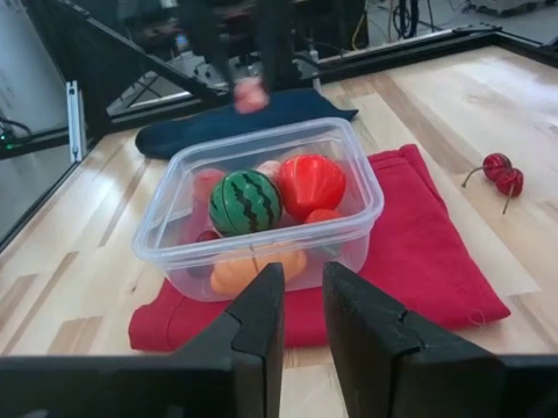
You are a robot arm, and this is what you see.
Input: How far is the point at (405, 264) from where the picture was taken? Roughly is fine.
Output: 27cm
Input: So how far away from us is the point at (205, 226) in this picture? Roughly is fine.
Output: 35cm
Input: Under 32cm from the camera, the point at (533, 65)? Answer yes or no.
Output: no
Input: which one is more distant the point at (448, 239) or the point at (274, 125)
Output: the point at (274, 125)
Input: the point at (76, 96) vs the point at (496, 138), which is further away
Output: the point at (76, 96)
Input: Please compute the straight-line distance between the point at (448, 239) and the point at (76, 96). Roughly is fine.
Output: 64cm
